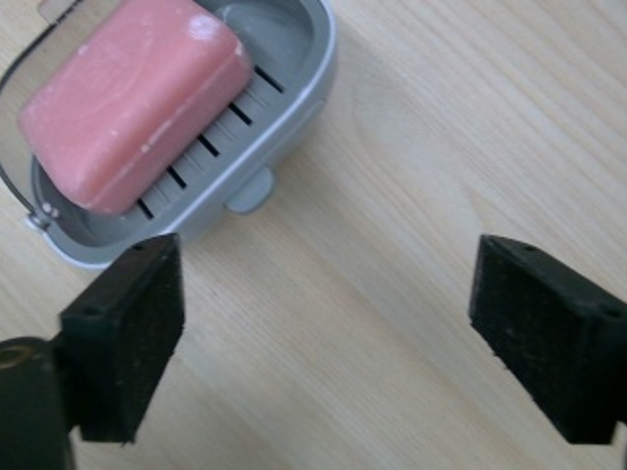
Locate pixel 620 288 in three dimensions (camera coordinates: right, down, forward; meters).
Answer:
(0.142, 0.025, 0.205)

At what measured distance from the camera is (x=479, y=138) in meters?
0.20

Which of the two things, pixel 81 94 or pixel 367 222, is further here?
pixel 367 222

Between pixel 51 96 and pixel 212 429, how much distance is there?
0.16 m

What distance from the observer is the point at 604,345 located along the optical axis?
0.07m

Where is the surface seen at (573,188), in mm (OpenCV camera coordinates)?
(120, -21, 203)

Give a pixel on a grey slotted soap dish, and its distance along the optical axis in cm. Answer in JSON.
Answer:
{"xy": [292, 89], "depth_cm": 14.6}

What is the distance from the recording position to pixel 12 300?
196 mm

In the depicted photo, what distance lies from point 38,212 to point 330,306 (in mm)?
127

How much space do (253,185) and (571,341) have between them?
106 mm

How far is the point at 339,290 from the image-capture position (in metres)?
0.20

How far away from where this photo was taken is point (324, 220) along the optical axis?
19.9 centimetres

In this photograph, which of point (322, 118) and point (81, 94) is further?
point (322, 118)

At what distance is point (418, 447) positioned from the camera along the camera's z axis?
202mm

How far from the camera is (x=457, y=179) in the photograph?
0.20 meters

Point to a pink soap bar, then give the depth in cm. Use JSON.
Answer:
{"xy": [134, 102], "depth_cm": 14.0}

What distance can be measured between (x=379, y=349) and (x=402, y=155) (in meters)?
0.09

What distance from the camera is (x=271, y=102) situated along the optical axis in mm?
164
